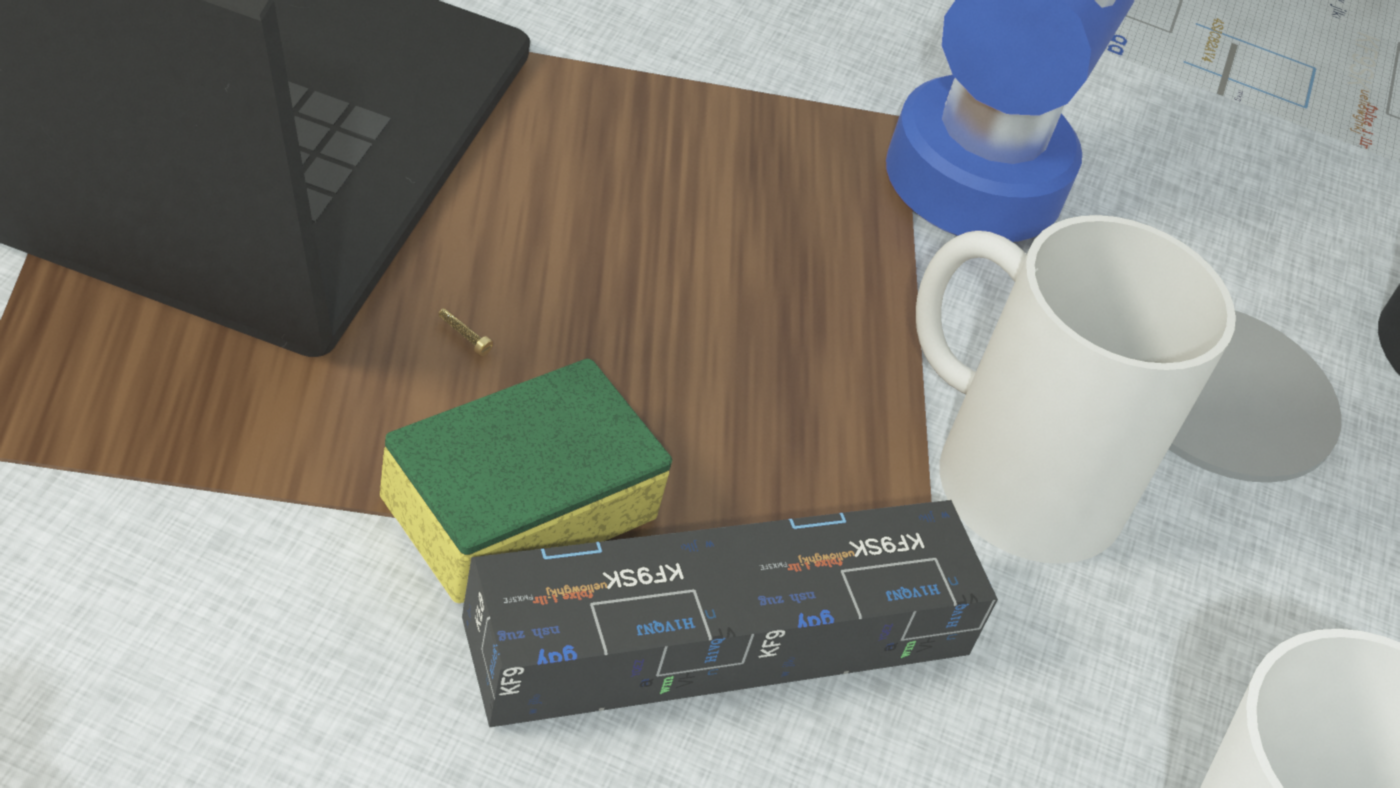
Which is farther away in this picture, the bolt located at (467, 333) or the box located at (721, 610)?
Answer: The bolt
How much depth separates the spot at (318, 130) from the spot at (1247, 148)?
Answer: 14.2 centimeters
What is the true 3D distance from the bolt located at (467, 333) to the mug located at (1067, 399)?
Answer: 23.3 centimeters
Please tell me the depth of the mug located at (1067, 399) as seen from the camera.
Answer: 65.2 centimeters
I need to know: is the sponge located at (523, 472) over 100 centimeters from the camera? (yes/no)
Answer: No
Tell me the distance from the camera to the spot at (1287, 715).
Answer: 59.5 centimeters
